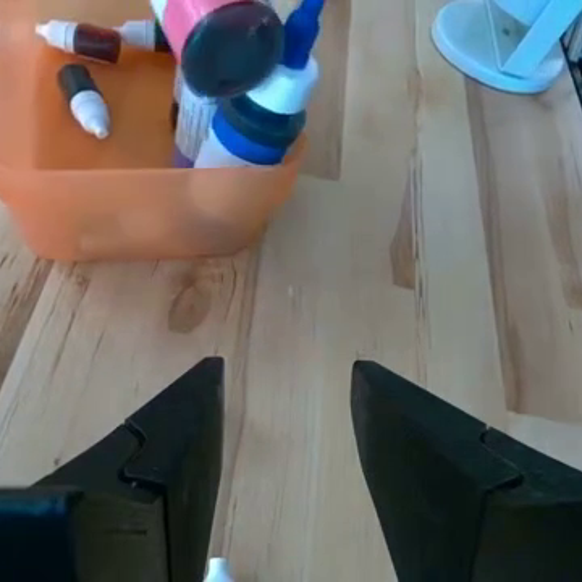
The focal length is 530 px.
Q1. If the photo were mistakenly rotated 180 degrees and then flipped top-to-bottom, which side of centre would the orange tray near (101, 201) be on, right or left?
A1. Right.

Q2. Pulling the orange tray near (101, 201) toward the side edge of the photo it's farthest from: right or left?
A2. Right.

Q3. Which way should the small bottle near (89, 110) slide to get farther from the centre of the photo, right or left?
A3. Left.

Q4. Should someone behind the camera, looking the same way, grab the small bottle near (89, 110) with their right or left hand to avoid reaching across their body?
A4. Left.

